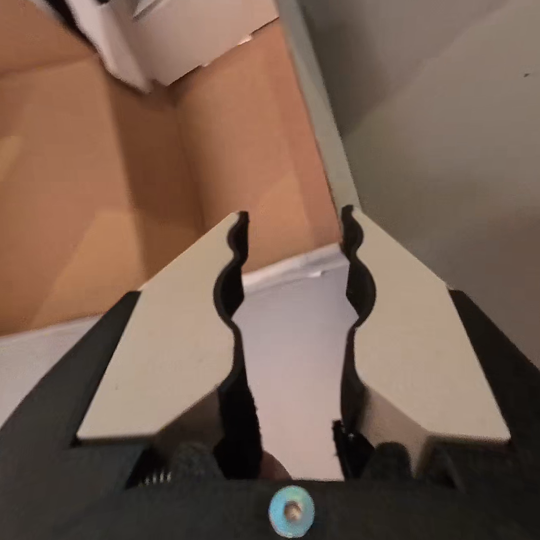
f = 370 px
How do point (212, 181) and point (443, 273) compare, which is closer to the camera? point (443, 273)
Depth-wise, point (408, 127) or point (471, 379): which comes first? point (471, 379)
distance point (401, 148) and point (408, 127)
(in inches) 0.4
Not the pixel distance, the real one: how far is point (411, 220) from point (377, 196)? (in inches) 0.9
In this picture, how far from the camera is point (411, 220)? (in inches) 7.2
